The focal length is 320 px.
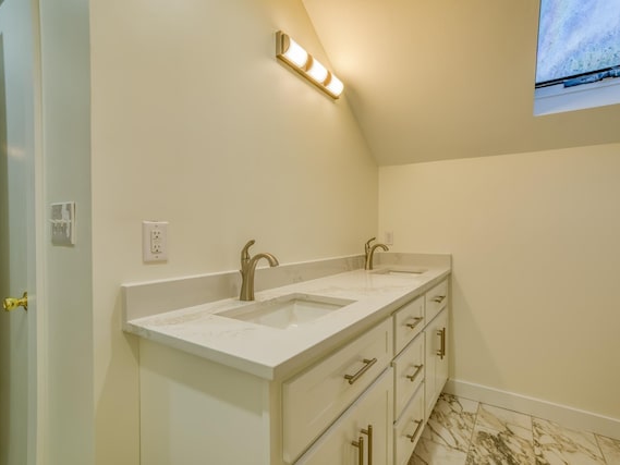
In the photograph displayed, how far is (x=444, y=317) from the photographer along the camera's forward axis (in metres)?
1.91

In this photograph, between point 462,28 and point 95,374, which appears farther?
point 462,28

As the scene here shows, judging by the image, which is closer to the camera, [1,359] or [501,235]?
[1,359]

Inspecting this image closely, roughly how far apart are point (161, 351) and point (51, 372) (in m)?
0.43

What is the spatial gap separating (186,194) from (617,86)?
2.09m

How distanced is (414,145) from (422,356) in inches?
52.2

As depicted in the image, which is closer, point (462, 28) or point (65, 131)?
point (65, 131)

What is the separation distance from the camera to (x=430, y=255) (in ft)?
6.99

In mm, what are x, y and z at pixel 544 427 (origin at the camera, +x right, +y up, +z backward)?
(1314, -1092, -1726)

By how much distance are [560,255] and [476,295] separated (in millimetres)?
514

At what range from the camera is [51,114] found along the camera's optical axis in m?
0.96

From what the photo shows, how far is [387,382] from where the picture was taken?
42.0 inches

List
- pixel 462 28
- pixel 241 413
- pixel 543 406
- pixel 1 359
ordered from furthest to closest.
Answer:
pixel 543 406 → pixel 462 28 → pixel 1 359 → pixel 241 413

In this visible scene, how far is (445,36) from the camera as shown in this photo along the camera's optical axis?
5.01ft

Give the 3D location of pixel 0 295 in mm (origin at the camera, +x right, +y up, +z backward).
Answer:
(-1117, -229, -1205)

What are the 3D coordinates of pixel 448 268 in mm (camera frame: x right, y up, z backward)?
(902, -233, -2030)

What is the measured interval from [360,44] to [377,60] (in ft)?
0.42

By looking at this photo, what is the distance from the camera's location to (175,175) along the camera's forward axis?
100 cm

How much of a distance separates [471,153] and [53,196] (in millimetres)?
2082

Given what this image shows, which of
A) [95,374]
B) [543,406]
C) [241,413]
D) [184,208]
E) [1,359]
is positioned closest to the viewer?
[241,413]

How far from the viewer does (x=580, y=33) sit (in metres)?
1.58

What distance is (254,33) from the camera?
4.16 ft

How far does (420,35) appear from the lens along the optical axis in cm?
155
